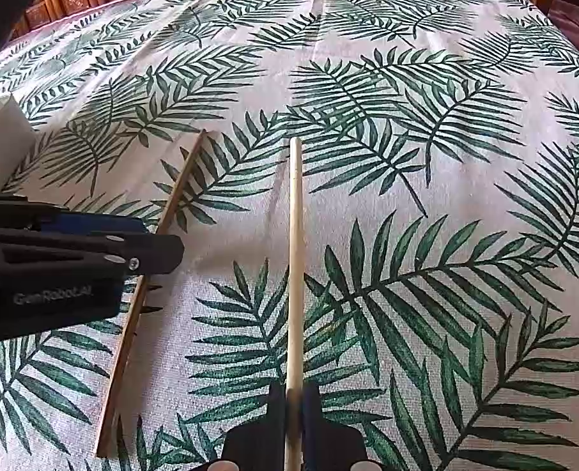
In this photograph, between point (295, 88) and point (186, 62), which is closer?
point (295, 88)

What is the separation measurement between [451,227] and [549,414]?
101 millimetres

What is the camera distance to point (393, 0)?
414 millimetres

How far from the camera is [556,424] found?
0.388ft

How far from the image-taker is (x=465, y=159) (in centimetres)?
21.7

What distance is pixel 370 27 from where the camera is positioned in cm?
35.4

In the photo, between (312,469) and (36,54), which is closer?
(312,469)

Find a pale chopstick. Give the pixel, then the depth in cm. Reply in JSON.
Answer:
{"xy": [293, 275], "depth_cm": 14.5}

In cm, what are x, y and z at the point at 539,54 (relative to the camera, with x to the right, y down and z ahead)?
(25.3, -19.9, 31.7)

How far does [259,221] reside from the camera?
20.2 centimetres

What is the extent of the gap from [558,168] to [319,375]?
19.8 cm

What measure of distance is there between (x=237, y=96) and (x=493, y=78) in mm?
209

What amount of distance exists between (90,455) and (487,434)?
16.4 centimetres

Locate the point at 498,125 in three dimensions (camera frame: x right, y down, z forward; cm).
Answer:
(14.2, -8.0, 23.7)

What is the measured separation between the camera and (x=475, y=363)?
141 mm

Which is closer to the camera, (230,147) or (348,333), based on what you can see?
(348,333)

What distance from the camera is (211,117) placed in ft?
0.89

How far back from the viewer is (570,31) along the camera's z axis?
0.55 meters
